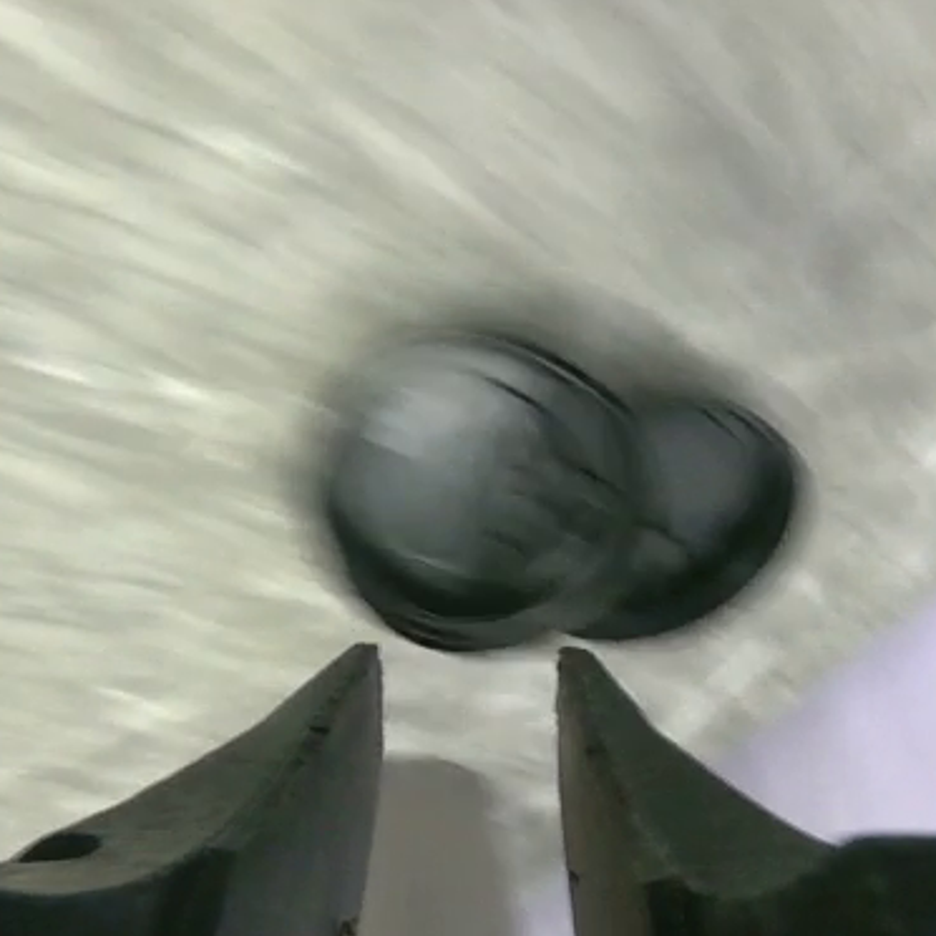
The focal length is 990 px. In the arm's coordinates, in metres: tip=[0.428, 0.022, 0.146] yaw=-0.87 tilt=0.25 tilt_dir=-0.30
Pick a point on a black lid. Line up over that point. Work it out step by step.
Black lid: pixel (481, 486)
Where the gripper would land: (377, 269)
Error right in the image: about 0.022 m
Error up in the image: about -0.058 m
Image right, in the arm's axes = (cos(yaw), sin(yaw)) = (cos(-0.87), sin(-0.87)) = (0.645, -0.764)
Image up, in the arm's axes = (-sin(yaw), cos(yaw)) = (0.764, 0.645)
Move = error right * image right + error up * image up = 0.022 * (0.645, -0.764) + (-0.058) * (0.764, 0.645) = (-0.030, -0.054) m
Goal = tip + move = (0.428, 0.022) + (-0.030, -0.054) = (0.398, -0.032) m
Length of the move = sqrt((-0.030)^2 + (-0.054)^2) = 0.062 m
Already lined up (within 0.02 m)? 0.062 >= 0.02, so no
